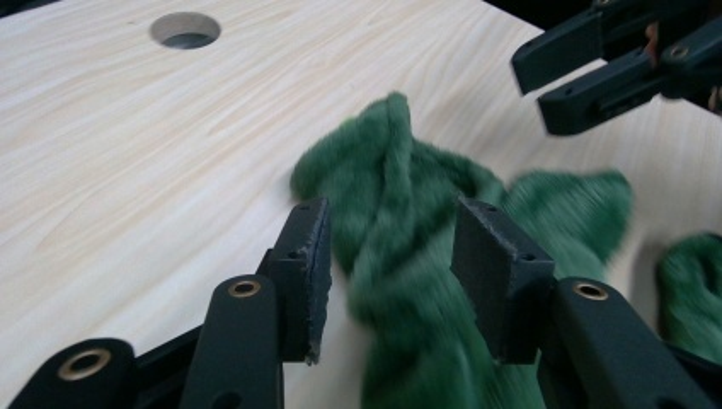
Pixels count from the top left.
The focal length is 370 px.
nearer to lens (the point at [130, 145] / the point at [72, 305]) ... the point at [72, 305]
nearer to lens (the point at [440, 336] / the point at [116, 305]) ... the point at [440, 336]
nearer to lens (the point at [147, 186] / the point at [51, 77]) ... the point at [147, 186]
